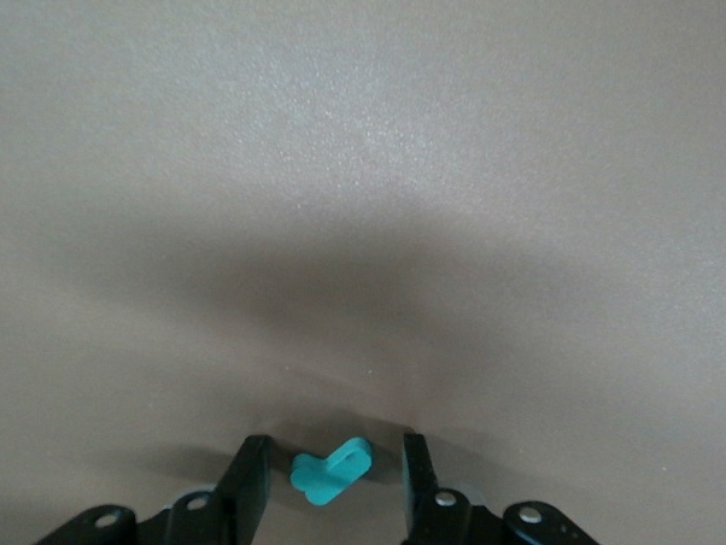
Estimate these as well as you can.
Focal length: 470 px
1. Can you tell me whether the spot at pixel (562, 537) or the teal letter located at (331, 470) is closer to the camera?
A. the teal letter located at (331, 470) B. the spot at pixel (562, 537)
B. the spot at pixel (562, 537)
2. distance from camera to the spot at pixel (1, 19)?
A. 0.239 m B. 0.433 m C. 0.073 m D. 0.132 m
D. 0.132 m
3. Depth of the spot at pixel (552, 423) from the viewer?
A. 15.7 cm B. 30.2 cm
A. 15.7 cm
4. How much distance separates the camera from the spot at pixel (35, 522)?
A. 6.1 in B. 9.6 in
A. 6.1 in
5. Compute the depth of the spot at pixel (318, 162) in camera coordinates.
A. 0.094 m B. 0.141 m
B. 0.141 m
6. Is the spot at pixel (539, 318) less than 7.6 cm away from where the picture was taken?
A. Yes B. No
B. No
